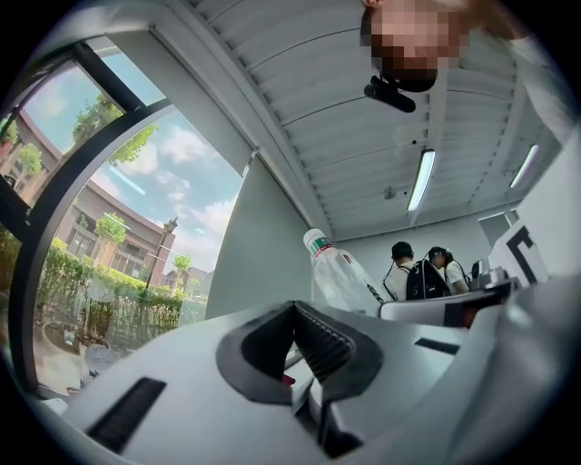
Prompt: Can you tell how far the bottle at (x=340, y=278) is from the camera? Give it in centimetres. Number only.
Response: 17.6

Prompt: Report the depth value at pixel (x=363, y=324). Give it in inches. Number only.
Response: 2.5

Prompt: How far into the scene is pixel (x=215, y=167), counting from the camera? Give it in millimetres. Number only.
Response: 861

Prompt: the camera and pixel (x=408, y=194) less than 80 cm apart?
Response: No

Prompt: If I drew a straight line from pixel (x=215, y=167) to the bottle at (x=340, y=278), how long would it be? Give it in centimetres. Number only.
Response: 105.6

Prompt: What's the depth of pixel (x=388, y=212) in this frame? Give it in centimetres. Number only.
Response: 247.1

